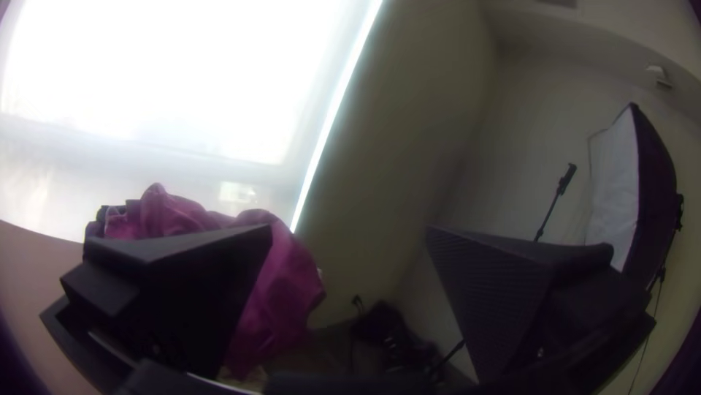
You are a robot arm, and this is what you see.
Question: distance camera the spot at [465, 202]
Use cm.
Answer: 137.1 cm

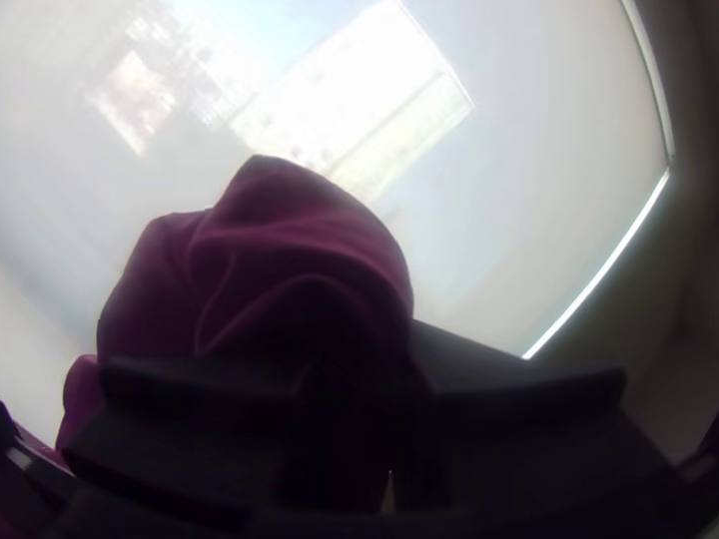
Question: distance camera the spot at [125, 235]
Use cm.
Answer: 33.7 cm

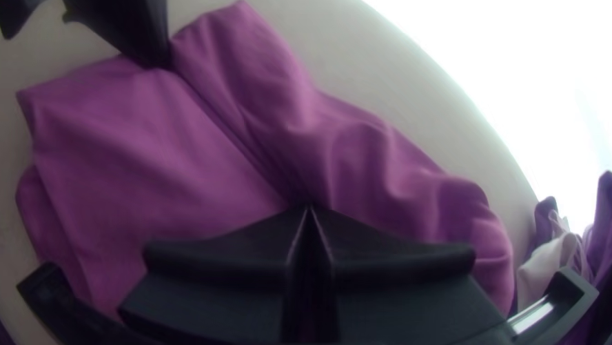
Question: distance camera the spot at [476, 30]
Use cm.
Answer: 24.5 cm

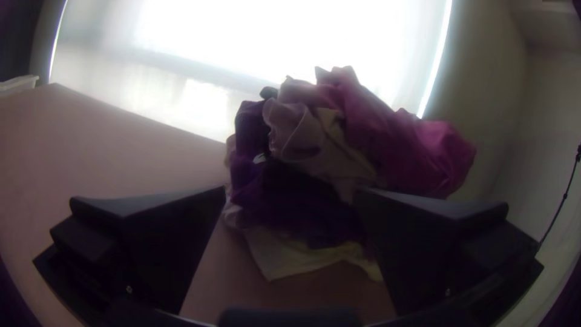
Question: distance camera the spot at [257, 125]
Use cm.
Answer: 34.1 cm

